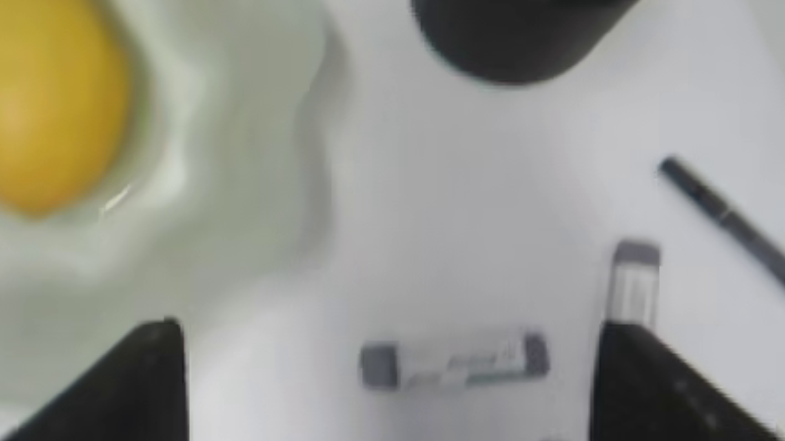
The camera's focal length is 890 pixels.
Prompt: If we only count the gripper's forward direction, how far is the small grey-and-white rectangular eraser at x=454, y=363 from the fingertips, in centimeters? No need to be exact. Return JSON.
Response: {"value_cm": 17}

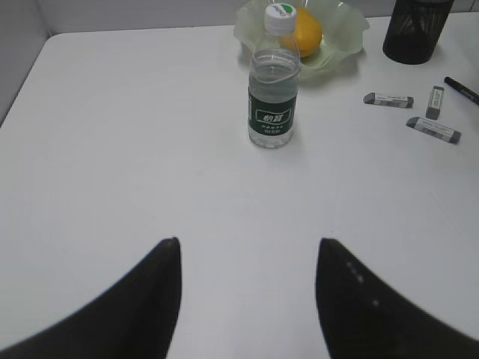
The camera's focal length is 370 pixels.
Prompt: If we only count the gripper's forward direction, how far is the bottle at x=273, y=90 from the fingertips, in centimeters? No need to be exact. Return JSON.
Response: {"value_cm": 31}

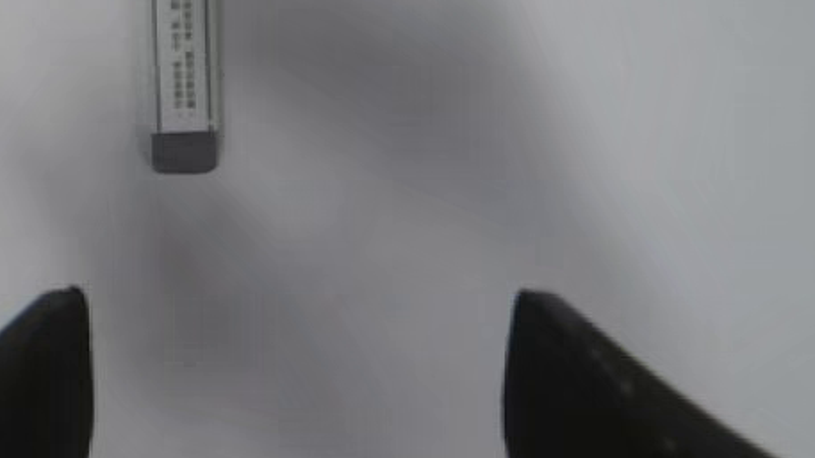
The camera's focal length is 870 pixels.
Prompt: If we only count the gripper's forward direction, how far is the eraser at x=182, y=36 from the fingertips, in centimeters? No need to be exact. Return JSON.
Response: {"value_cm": 9}

